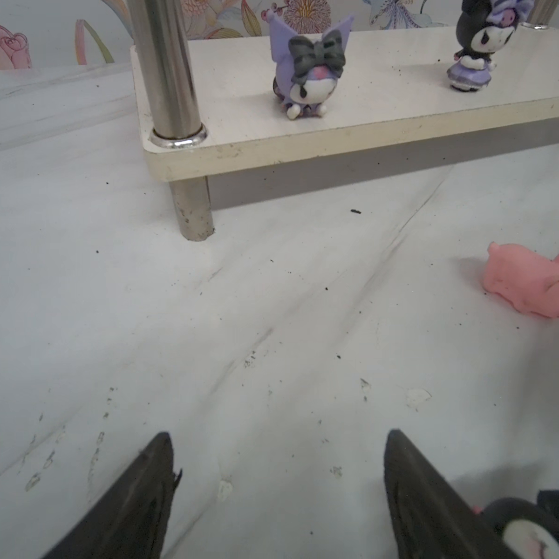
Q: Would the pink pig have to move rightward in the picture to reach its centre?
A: No.
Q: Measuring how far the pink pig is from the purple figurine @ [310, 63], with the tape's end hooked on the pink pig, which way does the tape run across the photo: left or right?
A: Left.
